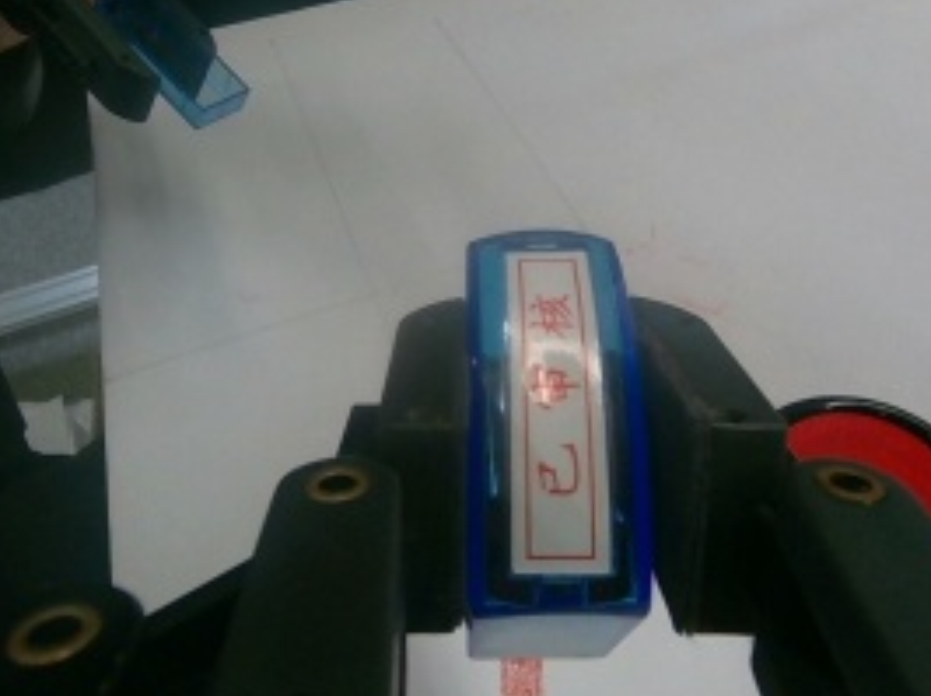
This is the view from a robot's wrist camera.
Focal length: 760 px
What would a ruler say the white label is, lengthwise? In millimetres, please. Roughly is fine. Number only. 38
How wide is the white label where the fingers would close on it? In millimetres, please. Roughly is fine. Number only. 10
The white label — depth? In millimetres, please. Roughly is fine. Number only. 86
